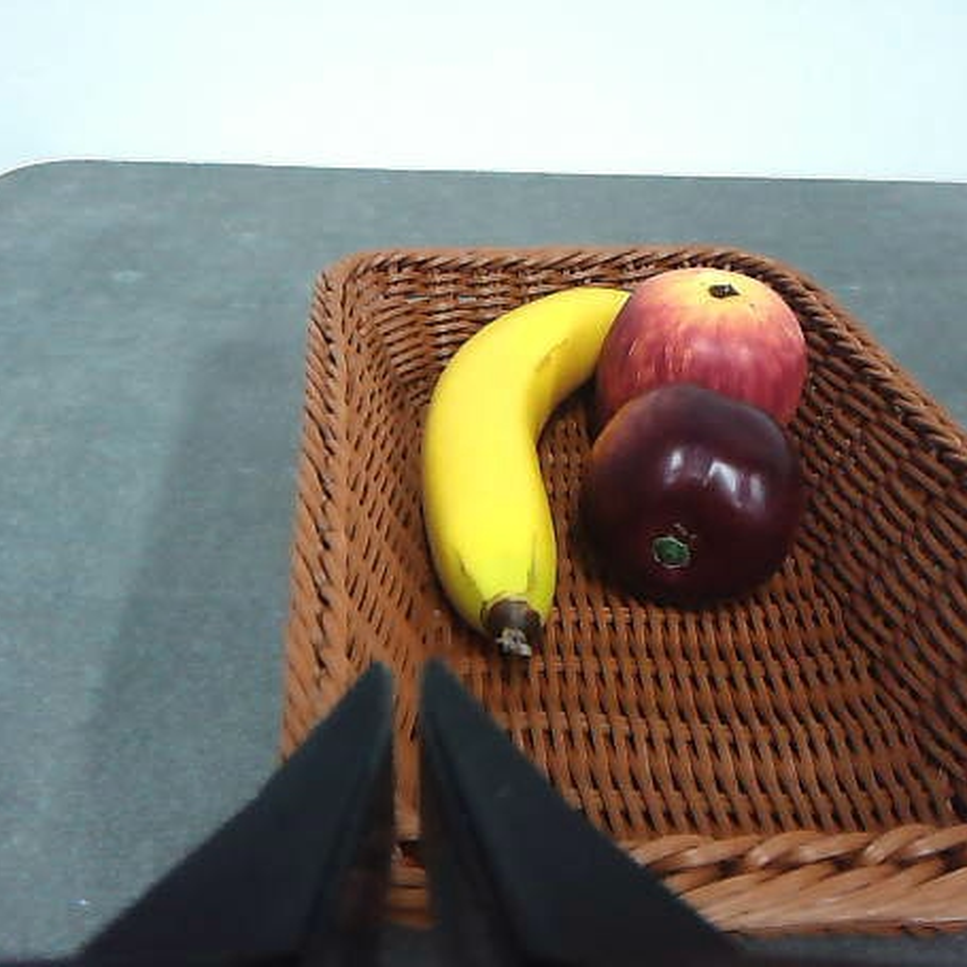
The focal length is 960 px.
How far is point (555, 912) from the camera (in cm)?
7.1
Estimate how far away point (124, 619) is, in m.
0.30
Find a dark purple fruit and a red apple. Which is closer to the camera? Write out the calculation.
Dark purple fruit: at (696, 494), depth ≈ 26.9 cm
Red apple: at (710, 328), depth ≈ 31.7 cm
Comparison: 26.9 < 31.7
Closer: dark purple fruit
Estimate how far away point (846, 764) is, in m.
0.25
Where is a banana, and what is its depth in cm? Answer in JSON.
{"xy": [487, 515], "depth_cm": 26.9}
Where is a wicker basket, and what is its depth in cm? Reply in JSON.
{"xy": [832, 749], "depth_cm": 25.2}
